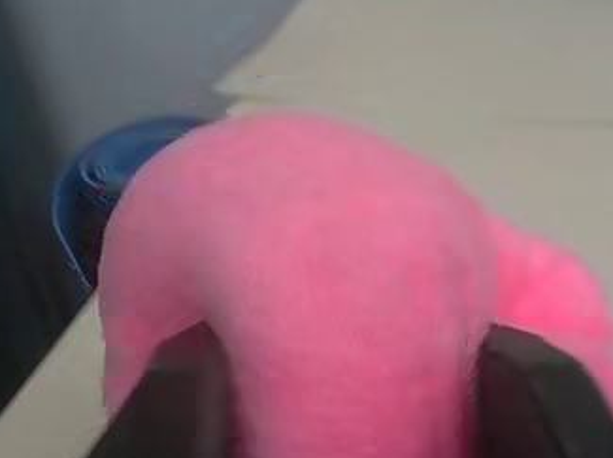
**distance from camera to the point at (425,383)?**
About 7.9 cm

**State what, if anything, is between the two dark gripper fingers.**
A soft, fuzzy pink object is between the gripper's fingers.

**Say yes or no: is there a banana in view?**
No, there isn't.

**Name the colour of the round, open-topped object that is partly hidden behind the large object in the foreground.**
The partly hidden round object is blue.

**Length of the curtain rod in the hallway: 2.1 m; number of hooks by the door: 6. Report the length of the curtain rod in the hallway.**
The curtain rod in the hallway is 2.1 m long.

